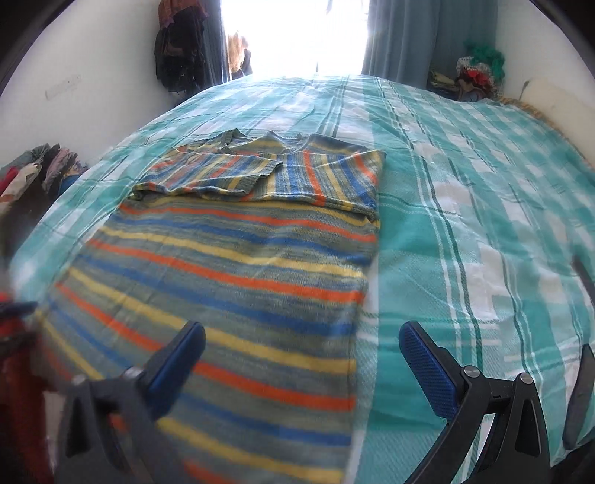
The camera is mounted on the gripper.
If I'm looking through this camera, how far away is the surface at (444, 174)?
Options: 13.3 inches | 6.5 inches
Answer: 13.3 inches
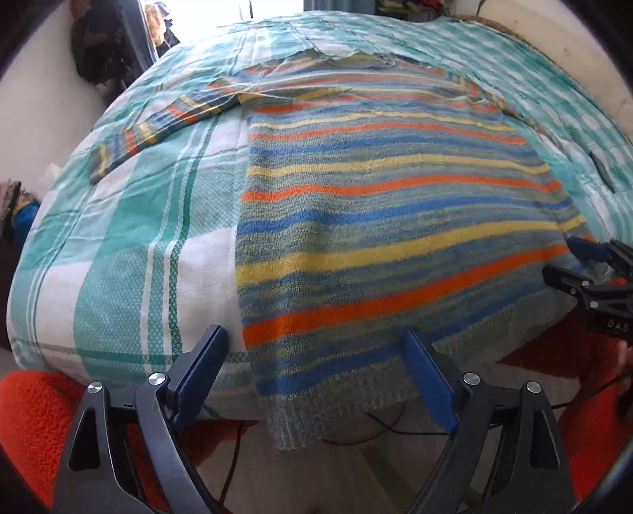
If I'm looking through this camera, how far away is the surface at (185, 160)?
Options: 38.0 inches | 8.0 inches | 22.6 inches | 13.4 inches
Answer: 8.0 inches
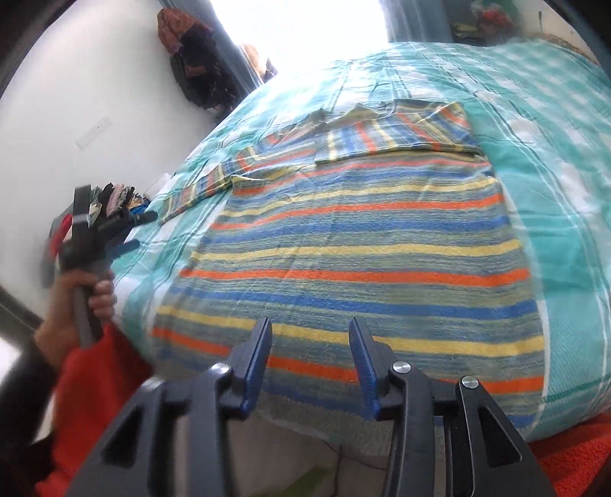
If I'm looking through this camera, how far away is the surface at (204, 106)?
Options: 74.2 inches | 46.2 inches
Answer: 74.2 inches
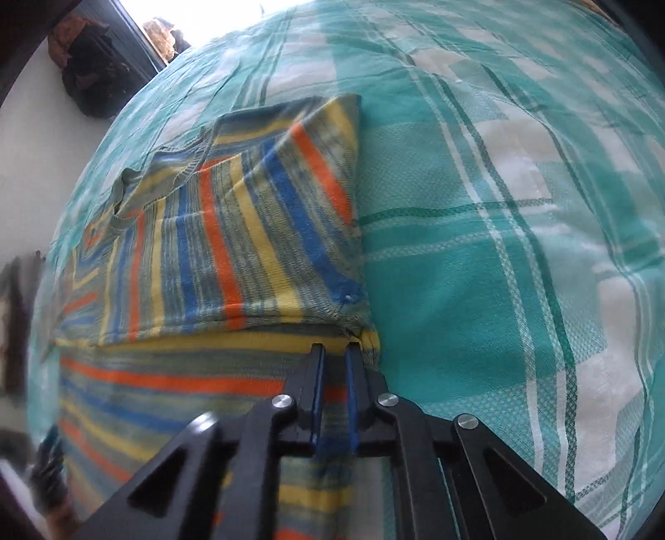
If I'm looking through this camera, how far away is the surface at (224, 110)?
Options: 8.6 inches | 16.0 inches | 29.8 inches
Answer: 8.6 inches
